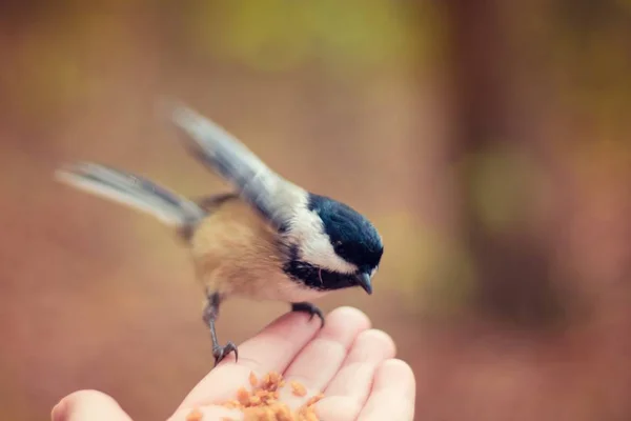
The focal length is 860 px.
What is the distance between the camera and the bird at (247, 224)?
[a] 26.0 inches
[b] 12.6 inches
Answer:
b
